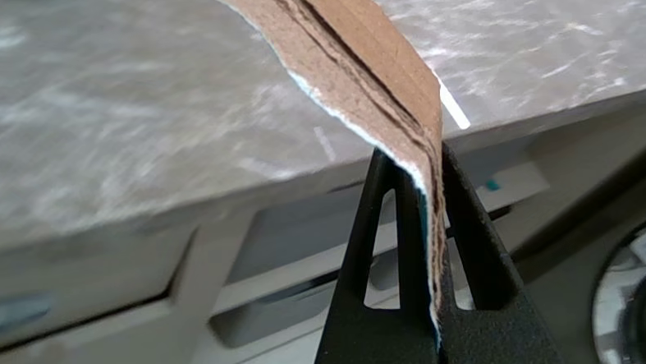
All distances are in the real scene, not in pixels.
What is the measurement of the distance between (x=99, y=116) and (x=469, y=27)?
0.354 metres

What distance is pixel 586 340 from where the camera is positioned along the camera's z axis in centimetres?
107.4

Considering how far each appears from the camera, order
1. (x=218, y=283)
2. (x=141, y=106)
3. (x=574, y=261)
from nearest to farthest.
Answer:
(x=141, y=106), (x=218, y=283), (x=574, y=261)

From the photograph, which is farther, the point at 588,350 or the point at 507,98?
the point at 588,350

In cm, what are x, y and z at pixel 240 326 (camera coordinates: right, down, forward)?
(-15.3, 26.4, 99.5)

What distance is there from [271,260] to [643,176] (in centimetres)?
67.4

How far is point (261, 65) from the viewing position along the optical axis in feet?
1.320

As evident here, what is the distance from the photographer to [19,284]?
1.301ft

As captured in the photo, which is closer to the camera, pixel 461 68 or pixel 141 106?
pixel 141 106

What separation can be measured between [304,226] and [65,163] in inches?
14.81

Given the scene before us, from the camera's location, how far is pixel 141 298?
0.577m

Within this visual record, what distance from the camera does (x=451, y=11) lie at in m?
0.527

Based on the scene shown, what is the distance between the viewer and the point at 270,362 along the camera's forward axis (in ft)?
3.852

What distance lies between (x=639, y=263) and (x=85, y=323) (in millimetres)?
891

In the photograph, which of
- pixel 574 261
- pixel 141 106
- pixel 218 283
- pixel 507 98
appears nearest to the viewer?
pixel 141 106

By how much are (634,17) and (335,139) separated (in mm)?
519

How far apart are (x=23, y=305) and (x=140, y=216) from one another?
206mm

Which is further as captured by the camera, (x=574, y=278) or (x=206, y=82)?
(x=574, y=278)

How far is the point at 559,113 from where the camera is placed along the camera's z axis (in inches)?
19.86

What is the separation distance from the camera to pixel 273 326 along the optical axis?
108.4cm

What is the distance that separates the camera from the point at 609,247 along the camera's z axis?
3.227ft

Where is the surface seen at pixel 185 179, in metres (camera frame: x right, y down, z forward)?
(-0.083, -0.001, 0.329)

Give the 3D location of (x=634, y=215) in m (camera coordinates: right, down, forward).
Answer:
(0.566, 0.062, 0.932)
